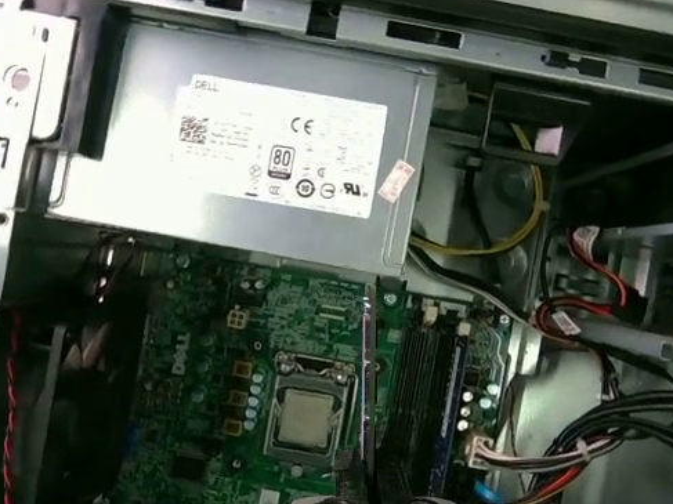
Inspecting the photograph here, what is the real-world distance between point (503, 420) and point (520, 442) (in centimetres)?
2.1

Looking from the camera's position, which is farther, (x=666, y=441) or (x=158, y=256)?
(x=158, y=256)

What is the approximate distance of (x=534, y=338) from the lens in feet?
1.144

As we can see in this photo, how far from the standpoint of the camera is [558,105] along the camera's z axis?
0.203 m

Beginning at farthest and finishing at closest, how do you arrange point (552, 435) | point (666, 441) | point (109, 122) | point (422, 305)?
point (552, 435)
point (422, 305)
point (666, 441)
point (109, 122)

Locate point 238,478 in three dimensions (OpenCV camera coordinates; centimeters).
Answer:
(-6.1, 14.2, 33.9)

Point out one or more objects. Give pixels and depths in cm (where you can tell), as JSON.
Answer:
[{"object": "grey power supply", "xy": [227, 147], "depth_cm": 20.2}, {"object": "ram", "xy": [366, 376]}, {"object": "CPU socket", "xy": [306, 420], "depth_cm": 33.5}]

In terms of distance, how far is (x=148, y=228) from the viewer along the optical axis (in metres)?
0.201

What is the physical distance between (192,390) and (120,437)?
0.199 feet

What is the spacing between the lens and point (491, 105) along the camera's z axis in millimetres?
205

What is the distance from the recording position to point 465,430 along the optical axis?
33.2 cm

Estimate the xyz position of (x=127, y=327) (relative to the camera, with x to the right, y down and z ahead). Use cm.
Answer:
(-10.6, 3.9, 27.7)

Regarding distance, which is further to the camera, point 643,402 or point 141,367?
point 141,367

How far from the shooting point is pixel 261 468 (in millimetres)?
339

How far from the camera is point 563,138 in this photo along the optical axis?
206 mm

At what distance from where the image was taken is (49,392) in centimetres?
19.8

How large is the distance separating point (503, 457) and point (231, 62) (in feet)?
0.814
